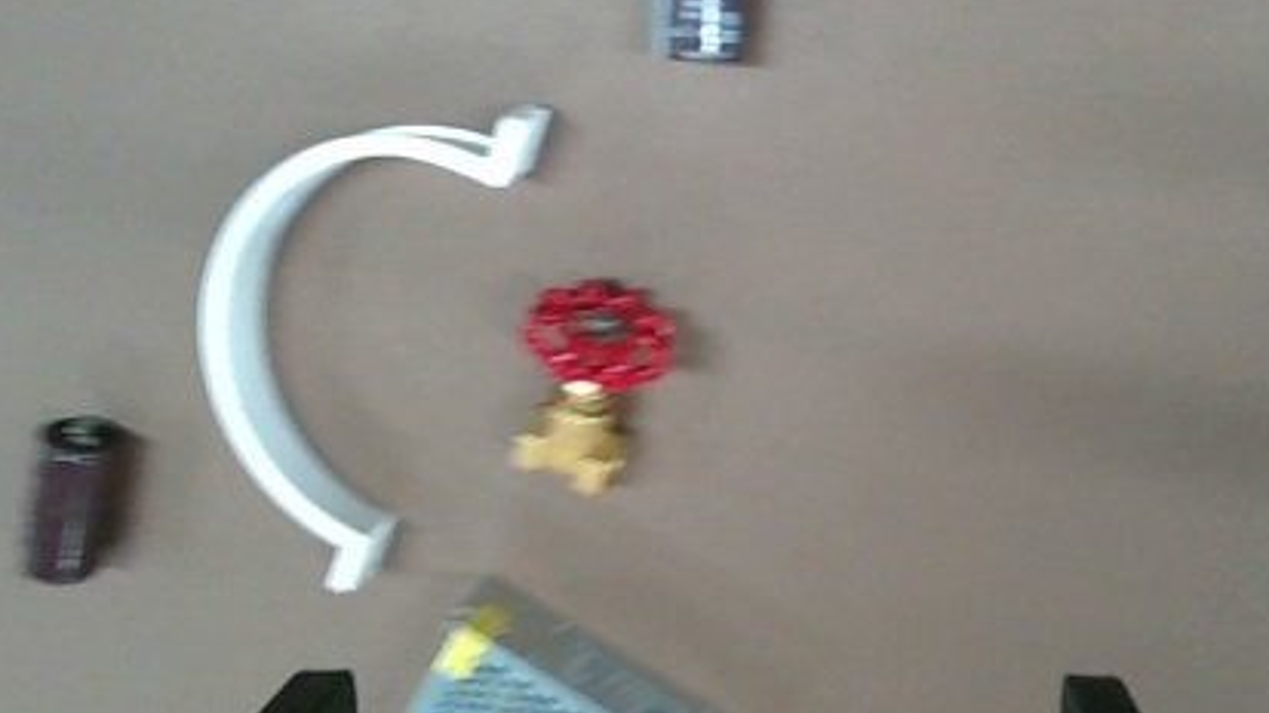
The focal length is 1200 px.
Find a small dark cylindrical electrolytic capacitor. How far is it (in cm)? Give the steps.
Location: (72, 502)
Opposite edges: (62, 585), (92, 416)
Size in the image = √((92 − 62)² + (585 − 416)²) = 172 px
True size ≈ 6.8 cm
Depth = focal length × true size / size in the image = 1200 × 6.8 / 172 = 47.4 cm
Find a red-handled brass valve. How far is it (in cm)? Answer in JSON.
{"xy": [594, 373], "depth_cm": 39.3}
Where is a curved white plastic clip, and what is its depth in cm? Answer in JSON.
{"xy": [241, 333], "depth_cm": 44.7}
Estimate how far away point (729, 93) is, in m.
0.41
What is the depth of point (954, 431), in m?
0.42
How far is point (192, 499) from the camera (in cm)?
48.2
